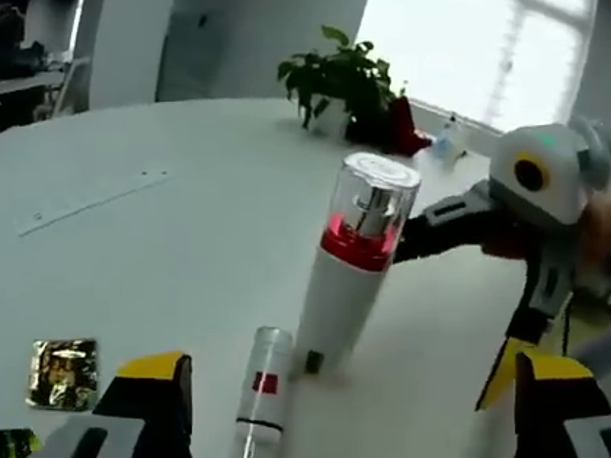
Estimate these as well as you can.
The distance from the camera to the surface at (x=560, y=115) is 5.2 feet.
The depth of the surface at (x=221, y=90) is 9.2 feet.
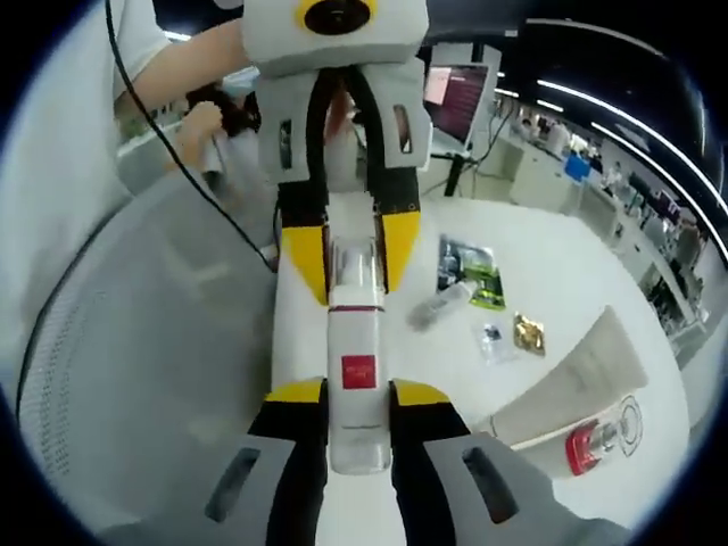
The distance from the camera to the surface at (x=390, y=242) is 0.4 feet.
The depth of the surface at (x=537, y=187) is 6.5 feet.
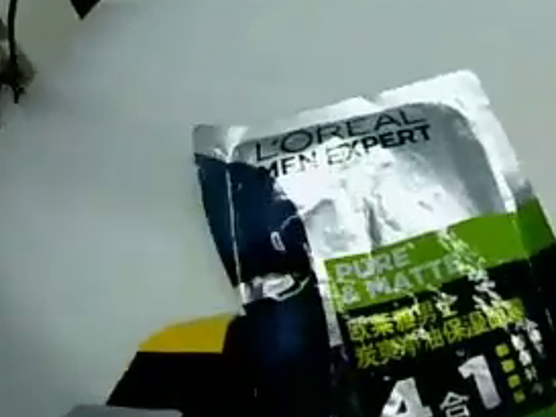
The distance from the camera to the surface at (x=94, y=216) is 0.6 feet.
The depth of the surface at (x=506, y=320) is 0.3 feet.
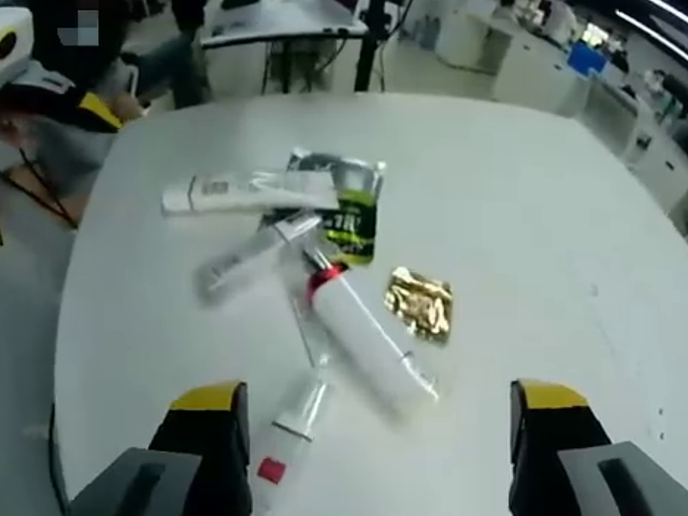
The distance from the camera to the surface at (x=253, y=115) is 1.4 feet.
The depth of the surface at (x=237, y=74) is 5.1 feet.
